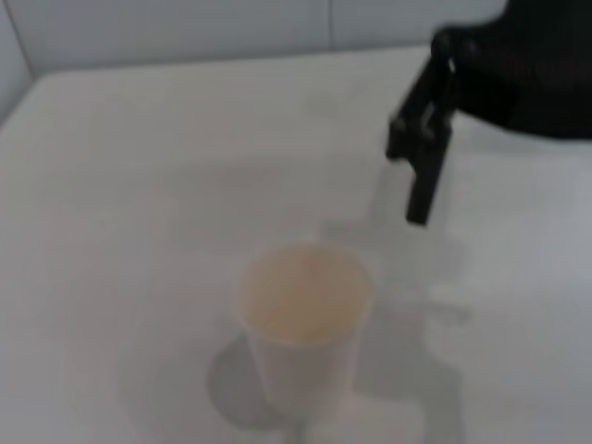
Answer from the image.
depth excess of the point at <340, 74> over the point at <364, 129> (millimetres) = 110
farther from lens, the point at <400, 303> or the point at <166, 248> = point at <166, 248>
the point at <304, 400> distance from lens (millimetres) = 307
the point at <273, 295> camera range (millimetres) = 314
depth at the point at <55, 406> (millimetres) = 336
